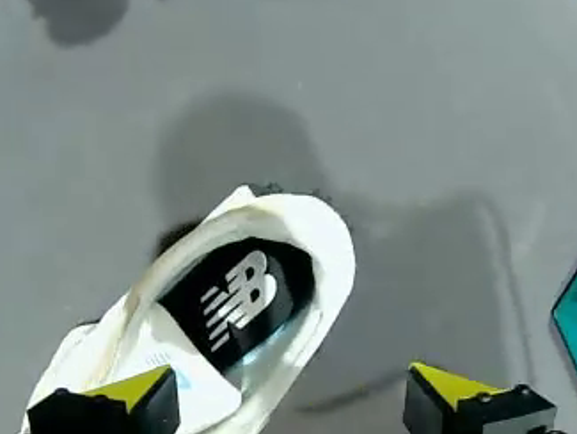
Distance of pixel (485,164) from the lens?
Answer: The camera is 27.9 cm from pixel (485,164).
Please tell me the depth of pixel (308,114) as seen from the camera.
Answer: 25.9 cm from the camera.
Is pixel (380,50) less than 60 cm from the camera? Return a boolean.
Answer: True
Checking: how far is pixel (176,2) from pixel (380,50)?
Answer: Looks like 16.3 cm.
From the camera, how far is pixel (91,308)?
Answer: It's about 23.0 cm away.
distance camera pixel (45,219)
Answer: Its depth is about 22.8 cm.
